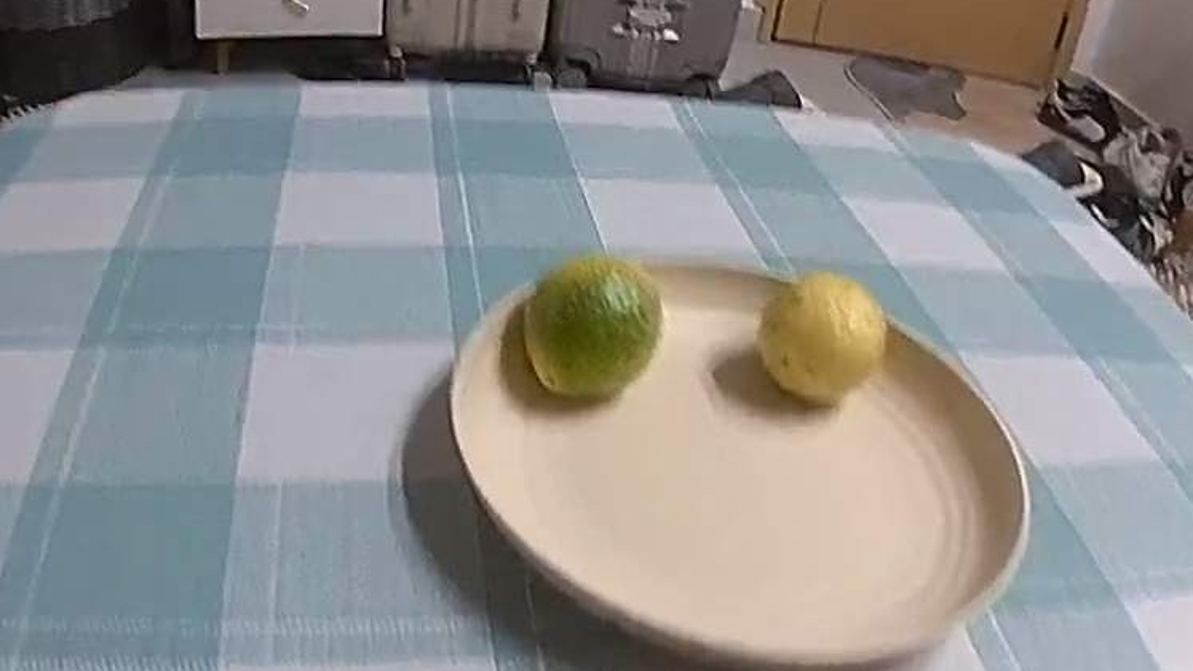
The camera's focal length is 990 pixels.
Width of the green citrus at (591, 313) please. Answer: 5.2 cm
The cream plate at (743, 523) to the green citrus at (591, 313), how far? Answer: 9.5 cm
